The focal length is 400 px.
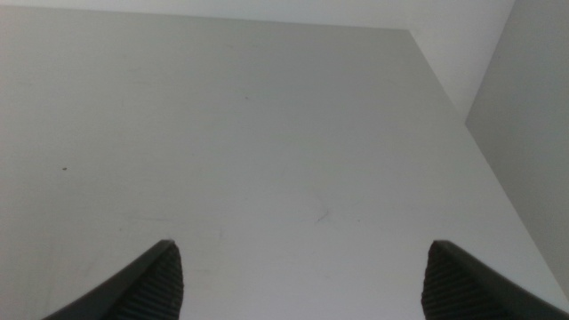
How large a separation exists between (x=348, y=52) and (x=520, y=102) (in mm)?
256

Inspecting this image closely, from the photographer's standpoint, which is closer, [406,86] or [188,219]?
[188,219]

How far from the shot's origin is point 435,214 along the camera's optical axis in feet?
1.087

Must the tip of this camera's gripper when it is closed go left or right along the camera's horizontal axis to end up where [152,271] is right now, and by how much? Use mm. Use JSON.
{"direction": "left", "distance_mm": 38}

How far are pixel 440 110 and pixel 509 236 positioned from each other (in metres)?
0.179

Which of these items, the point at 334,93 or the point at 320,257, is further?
the point at 334,93

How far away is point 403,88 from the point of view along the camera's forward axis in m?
0.487

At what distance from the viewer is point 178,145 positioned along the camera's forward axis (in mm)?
370

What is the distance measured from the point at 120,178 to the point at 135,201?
3.0cm

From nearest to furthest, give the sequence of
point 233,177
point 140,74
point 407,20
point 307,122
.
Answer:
1. point 233,177
2. point 307,122
3. point 140,74
4. point 407,20

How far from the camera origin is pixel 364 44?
1.876 ft

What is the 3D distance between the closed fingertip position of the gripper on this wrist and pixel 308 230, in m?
0.190

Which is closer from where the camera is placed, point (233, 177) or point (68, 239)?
point (68, 239)

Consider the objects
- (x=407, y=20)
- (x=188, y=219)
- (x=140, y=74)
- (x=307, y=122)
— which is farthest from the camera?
(x=407, y=20)

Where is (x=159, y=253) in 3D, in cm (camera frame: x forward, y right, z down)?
(10.3, -3.2, 2.4)

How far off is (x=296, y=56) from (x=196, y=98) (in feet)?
0.526

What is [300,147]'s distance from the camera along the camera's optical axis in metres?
0.384

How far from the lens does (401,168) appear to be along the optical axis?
14.66 inches

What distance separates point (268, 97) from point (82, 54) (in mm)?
235

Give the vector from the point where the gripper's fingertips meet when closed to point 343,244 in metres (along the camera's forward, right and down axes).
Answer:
(0.181, 0.037, 0.031)

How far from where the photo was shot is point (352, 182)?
1.156 feet

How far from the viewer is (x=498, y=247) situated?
1.017ft

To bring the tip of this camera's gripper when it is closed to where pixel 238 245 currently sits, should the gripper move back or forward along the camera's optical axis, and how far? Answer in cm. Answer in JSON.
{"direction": "forward", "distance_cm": 17.3}

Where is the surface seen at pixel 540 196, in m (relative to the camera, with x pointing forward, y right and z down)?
(0.514, 0.325, 0.047)

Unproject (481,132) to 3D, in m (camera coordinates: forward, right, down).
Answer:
(0.674, 0.328, -0.045)

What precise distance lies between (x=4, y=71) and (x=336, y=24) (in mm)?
437

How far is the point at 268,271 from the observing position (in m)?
0.276
